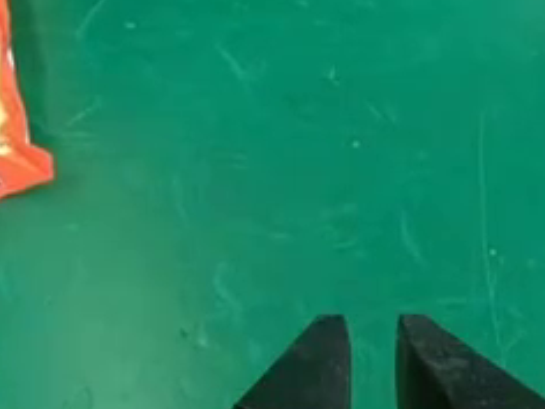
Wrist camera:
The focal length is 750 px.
(1) does pixel column 109, row 396 sit further than 10 cm away from the lens
Solution: yep
(2) Estimate the camera's range to pixel column 273, row 137. In cm, please. Roughly is fine.
Solution: It's 27 cm away.
(3) So how far away from us is pixel column 426, row 125 in this picture (cm)? Roughly is fine.
Solution: 27 cm.
(4) Give me the depth of pixel column 40, row 229. In cm, please. Roughly is fine.
Solution: It's 26 cm away.
(5) Range to pixel column 375, row 123 (cm)? Roughly is fine.
Solution: Roughly 27 cm.
